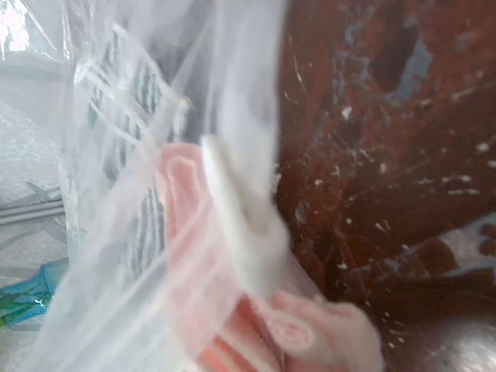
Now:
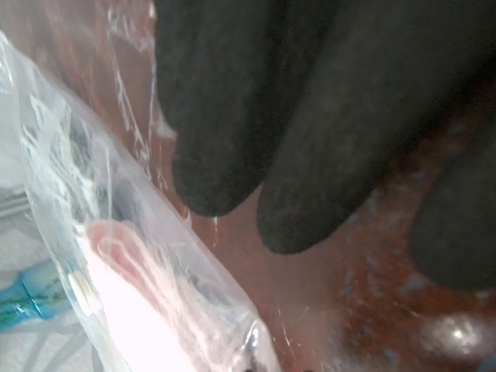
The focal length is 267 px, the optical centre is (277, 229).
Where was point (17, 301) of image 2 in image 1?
[35, 293]
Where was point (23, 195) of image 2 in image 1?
[57, 198]
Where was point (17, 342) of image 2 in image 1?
[27, 341]
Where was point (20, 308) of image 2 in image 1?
[37, 301]
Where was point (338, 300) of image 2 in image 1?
moved
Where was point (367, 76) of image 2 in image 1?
out of view
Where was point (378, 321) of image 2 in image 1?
moved
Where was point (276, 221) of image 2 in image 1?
moved
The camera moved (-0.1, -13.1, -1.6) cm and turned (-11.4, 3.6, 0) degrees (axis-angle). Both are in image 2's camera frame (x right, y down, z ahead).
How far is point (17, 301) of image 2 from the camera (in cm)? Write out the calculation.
Same point in image 1: (35, 293)
Lens distortion: small
With the camera's turn undone = (35, 293) rotated by (11.4, -3.6, 0) degrees = (10, 241)
Disparity in y = 241 - 301 = -60 px
Pixels from centre = 241 - 229 = 12 px
Depth = (focal length * move down - pixels from centre * move ahead) / disparity = (267 * (-13.1) - 12 * (-1.6)) / (-60) = (-3497.7 - (-19.2)) / (-60) = -3478.5 / (-60) = 58.0 cm
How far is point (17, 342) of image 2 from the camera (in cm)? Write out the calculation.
Same point in image 1: (27, 341)
Lens distortion: small, but non-square pixels can throw off triangulation
Estimated depth ~ 62.5 cm
